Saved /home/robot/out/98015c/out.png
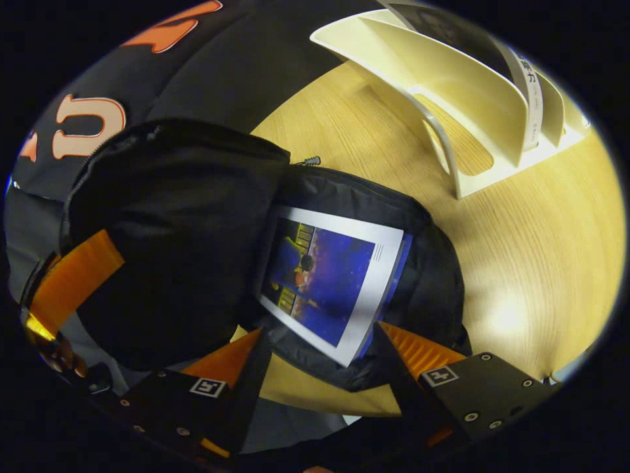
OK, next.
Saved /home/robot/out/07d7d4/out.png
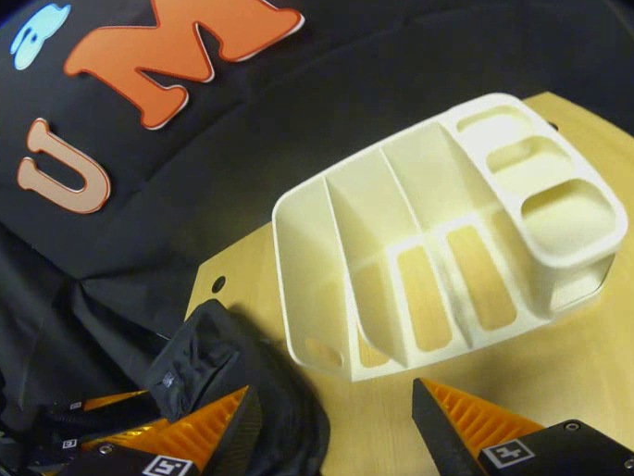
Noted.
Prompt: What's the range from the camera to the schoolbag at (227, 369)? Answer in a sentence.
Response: That's 38.0 cm.

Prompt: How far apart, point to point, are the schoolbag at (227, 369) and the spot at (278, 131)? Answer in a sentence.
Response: My estimate is 47.0 cm.

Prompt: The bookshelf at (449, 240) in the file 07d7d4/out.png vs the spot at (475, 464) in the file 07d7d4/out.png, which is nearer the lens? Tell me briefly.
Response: Going with the spot at (475, 464) in the file 07d7d4/out.png.

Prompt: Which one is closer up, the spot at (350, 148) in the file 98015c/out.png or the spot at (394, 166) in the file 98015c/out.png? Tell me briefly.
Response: Closer: the spot at (394, 166) in the file 98015c/out.png

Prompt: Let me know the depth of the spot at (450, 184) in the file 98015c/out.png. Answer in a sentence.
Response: I'd say 20.8 cm.

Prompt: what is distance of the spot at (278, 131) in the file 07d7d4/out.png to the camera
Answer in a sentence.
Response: The camera is 52.4 cm from the spot at (278, 131) in the file 07d7d4/out.png.

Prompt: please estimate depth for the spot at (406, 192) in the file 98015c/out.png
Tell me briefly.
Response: Looks like 24.2 cm.

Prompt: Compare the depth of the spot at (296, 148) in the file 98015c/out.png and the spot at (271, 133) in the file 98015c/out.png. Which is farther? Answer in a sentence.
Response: I'd go with the spot at (271, 133) in the file 98015c/out.png.

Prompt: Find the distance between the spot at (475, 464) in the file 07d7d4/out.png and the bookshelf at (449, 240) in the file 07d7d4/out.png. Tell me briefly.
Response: Approximately 37.9 cm.

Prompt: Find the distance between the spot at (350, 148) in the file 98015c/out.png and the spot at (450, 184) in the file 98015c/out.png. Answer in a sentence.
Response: I get 16.8 cm.

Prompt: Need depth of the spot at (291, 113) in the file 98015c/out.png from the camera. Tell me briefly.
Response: Estimated at 42.6 cm.

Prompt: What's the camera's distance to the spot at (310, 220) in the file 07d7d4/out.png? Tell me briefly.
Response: Looks like 41.3 cm.

